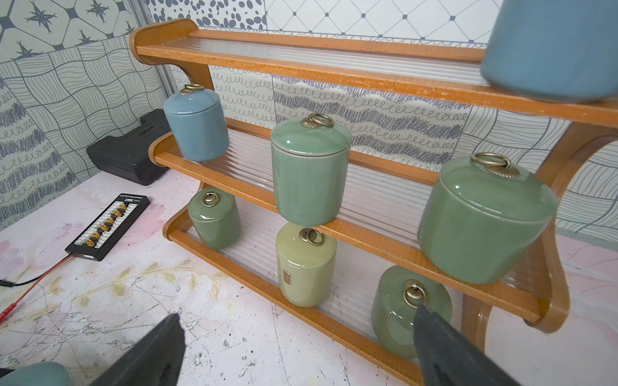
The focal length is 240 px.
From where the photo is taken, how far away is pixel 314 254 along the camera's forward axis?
11.47 inches

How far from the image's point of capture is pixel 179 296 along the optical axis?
0.369 metres

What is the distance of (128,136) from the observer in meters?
0.588

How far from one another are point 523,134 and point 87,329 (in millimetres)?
737

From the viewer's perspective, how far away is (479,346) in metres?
0.291

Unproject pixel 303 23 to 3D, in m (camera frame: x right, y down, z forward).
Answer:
(-0.013, -0.310, 0.464)

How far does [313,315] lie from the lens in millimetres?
328

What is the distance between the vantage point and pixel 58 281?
1.266 ft

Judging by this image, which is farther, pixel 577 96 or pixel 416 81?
pixel 416 81

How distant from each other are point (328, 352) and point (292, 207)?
200 millimetres

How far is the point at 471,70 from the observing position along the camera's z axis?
205mm

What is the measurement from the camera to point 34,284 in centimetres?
37.5

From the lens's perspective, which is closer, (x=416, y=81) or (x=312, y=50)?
(x=416, y=81)

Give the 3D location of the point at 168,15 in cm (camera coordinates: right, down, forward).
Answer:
(-36.4, -42.9, 59.1)

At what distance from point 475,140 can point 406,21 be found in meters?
0.232

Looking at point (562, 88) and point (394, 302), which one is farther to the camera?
point (394, 302)

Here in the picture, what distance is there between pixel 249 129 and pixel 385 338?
347 millimetres
